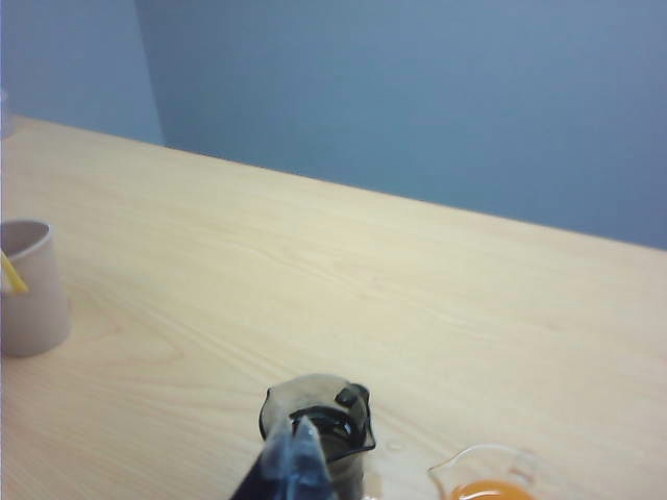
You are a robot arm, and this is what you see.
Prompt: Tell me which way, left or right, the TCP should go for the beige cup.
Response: left

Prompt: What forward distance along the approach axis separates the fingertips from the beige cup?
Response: 219 mm

